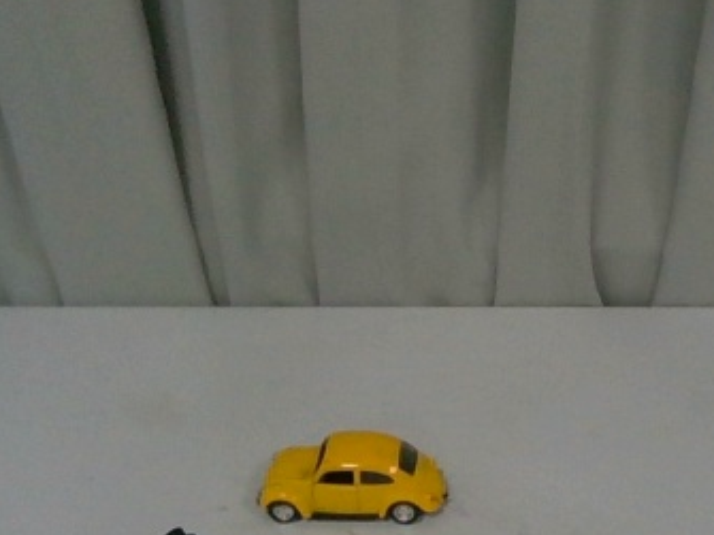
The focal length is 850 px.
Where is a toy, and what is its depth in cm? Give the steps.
Location: (365, 474)
Edge pixels: (267, 477), (444, 477)
Apparent size = 444 - 267 = 177 px
True size: about 9.8 cm
Depth = focal length * true size / apparent size = 850 * 9.8 / 177 = 47.1 cm
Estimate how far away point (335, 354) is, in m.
0.647
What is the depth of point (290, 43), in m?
0.569
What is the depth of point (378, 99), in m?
0.573
